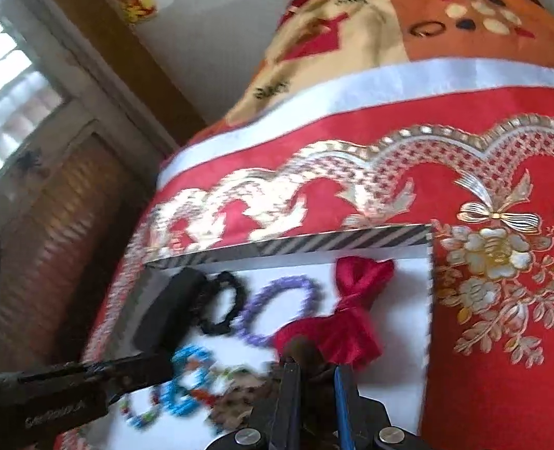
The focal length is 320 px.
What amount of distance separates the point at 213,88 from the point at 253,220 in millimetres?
543

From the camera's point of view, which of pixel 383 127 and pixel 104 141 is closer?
pixel 383 127

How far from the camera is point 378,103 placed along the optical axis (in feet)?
0.999

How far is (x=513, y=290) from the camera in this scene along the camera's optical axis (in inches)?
6.50

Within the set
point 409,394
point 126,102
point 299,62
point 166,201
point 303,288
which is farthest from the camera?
point 126,102

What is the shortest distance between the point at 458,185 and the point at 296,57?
0.285 meters

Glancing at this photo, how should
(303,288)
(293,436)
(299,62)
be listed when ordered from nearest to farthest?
(293,436), (303,288), (299,62)

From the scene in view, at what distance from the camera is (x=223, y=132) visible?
1.457 ft

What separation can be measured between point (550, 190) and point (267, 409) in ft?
0.859

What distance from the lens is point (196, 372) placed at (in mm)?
256

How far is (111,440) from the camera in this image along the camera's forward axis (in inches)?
9.96

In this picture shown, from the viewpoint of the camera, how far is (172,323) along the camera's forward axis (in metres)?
0.287

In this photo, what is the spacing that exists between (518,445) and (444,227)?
16.9 centimetres

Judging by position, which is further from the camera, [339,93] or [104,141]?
[104,141]

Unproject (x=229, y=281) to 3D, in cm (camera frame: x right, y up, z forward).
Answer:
(-4.5, -5.2, 29.7)

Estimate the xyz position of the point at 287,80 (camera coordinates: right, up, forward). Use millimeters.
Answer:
(10, 198, 405)

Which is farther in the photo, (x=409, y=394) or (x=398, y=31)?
(x=398, y=31)

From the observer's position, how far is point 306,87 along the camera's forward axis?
371 mm

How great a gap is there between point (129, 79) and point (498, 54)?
0.729 m

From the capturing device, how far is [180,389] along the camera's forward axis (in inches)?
9.93

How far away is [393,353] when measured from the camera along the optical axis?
0.181 m

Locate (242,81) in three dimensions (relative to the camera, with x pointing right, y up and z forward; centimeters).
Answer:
(-8.7, 34.6, 71.3)

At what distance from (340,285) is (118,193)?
0.593 m
